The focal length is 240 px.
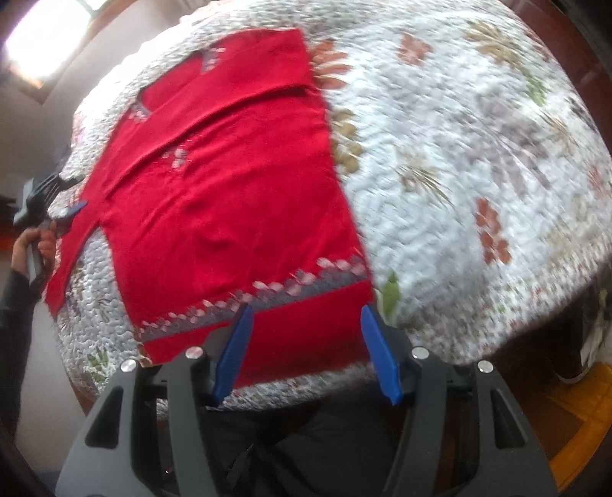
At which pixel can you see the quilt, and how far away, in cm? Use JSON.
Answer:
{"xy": [459, 134], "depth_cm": 25.1}

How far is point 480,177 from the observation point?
0.25 metres

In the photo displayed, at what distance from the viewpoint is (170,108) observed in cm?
29.3

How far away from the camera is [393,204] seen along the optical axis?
0.24 meters

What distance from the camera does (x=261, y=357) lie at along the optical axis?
278 mm

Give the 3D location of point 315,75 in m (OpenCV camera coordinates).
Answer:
(0.011, -0.256, 0.266)

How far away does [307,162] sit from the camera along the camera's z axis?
0.26 meters

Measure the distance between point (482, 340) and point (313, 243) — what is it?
29.2 centimetres

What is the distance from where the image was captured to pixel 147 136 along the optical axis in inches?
11.86

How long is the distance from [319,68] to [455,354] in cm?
47.6

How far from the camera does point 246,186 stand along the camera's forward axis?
267 mm

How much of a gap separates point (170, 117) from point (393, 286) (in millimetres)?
417

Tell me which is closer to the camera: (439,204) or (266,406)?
(439,204)

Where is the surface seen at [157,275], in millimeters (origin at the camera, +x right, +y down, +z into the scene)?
(-221, 32, 292)

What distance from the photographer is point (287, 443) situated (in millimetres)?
267

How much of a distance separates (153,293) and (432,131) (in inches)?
18.37
